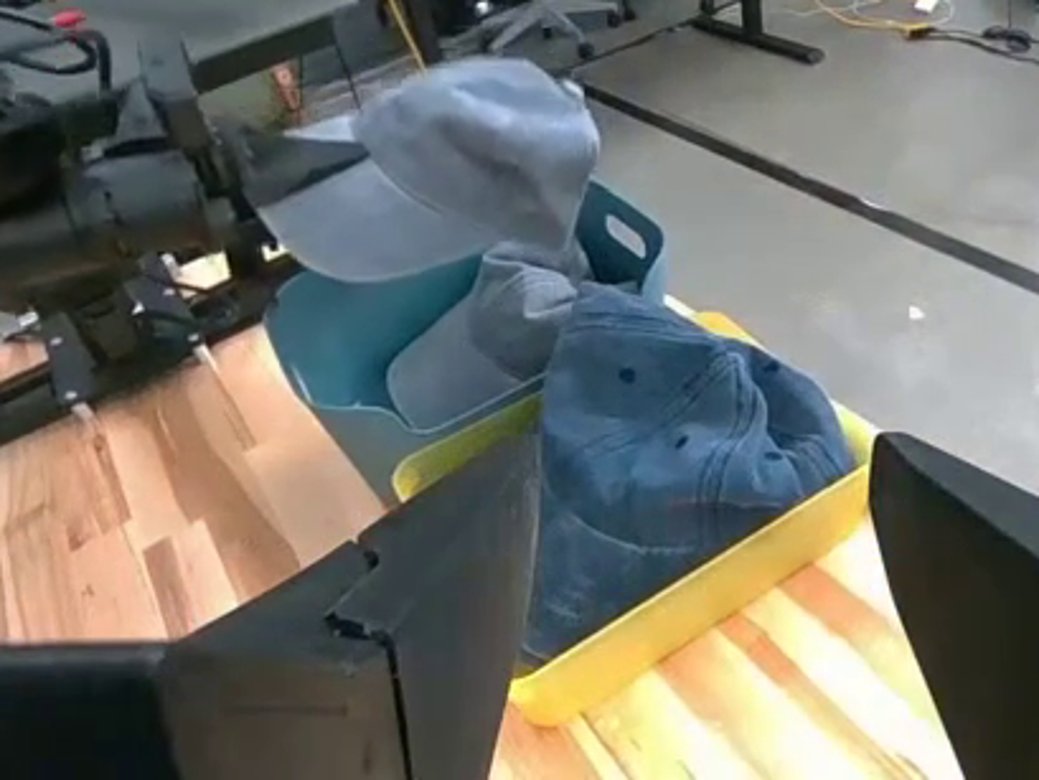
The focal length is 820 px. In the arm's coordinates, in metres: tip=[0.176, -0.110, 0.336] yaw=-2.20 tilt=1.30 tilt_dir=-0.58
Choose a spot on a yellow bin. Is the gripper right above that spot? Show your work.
Yellow bin: at (616, 654)
Where the gripper would land: below the picture
Gap right in the picture: about -0.080 m
Gap up in the picture: about 0.171 m
Picture right, in the arm's axes = (cos(yaw), sin(yaw)) = (cos(-2.20), sin(-2.20)) = (-0.589, -0.808)
Picture up, in the arm's axes = (-sin(yaw), cos(yaw)) = (0.808, -0.589)
Move = gap right * picture right + gap up * picture up = -0.080 * (-0.589, -0.808) + 0.171 * (0.808, -0.589) = (0.185, -0.036) m
Target = tip + move = (0.176, -0.110) + (0.185, -0.036) = (0.361, -0.146) m
Length of the move = sqrt(0.185^2 + (-0.036)^2) = 0.188 m
Lined up (within 0.02 m)? 0.188 >= 0.02, so no
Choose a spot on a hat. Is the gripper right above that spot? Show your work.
Hat: at (481, 143)
Where the gripper would land: below the picture
Gap right in the picture: about -0.125 m
Gap up in the picture: about 0.378 m
Picture right, in the arm's axes = (cos(yaw), sin(yaw)) = (cos(-2.20), sin(-2.20)) = (-0.589, -0.808)
Picture up, in the arm's axes = (-sin(yaw), cos(yaw)) = (0.808, -0.589)
Move = gap right * picture right + gap up * picture up = -0.125 * (-0.589, -0.808) + 0.378 * (0.808, -0.589) = (0.379, -0.122) m
Target = tip + move = (0.176, -0.110) + (0.379, -0.122) = (0.555, -0.232) m
Length of the move = sqrt(0.379^2 + (-0.122)^2) = 0.398 m
Lined up (within 0.02 m)? 0.398 >= 0.02, so no
